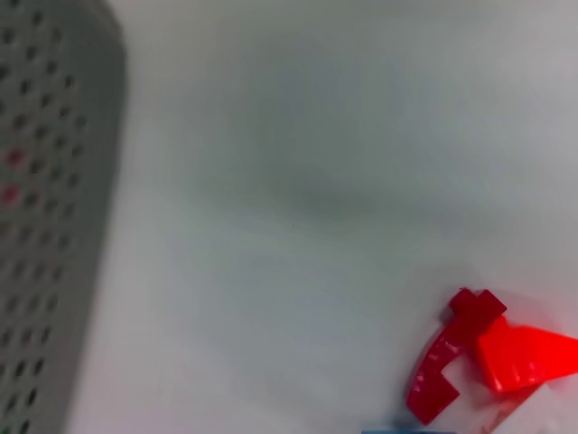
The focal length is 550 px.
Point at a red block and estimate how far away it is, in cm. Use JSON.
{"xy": [432, 392], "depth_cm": 18.3}
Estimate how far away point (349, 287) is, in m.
0.202
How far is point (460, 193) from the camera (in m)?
0.201
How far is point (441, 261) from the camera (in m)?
0.198
